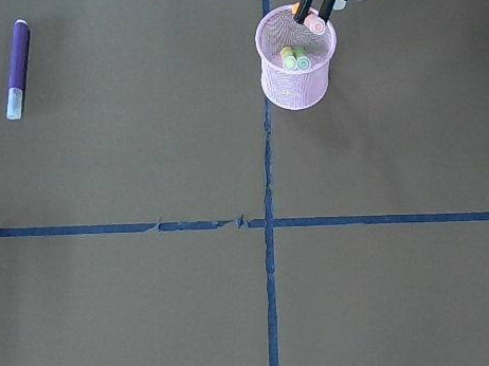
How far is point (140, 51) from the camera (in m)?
0.918
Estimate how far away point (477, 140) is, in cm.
88.7
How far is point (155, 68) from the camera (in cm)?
91.3
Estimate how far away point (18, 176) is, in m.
0.845
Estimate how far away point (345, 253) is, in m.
0.821
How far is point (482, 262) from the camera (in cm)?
82.5
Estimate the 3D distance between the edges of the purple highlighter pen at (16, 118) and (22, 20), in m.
0.129
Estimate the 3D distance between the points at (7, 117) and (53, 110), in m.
0.053
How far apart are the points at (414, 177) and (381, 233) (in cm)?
8.1
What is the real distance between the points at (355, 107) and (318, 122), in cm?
5.0
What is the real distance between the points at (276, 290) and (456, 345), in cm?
20.3
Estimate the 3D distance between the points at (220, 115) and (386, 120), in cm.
20.2
